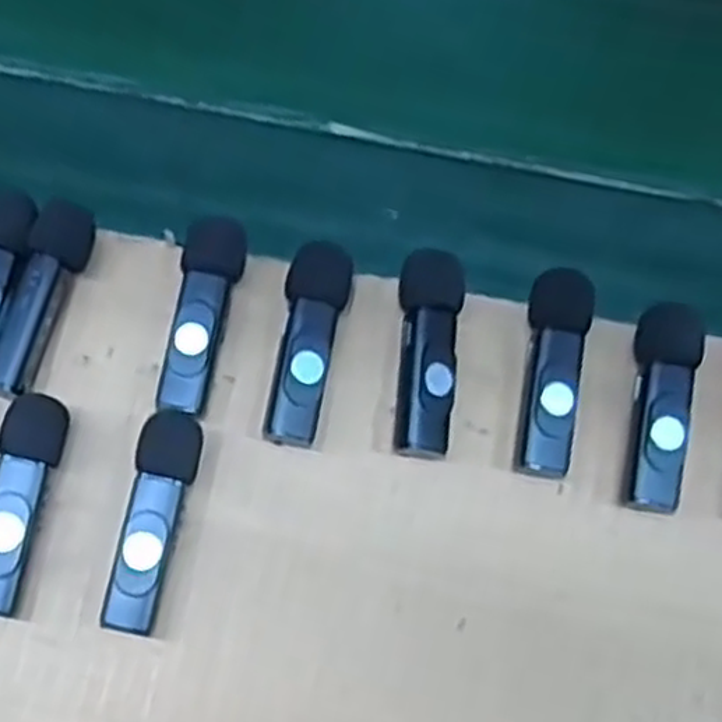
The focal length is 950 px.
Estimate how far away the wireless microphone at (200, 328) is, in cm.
29.9
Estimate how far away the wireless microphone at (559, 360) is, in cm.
29.6
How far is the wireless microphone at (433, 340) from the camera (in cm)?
29.6
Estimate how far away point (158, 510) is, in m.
0.27
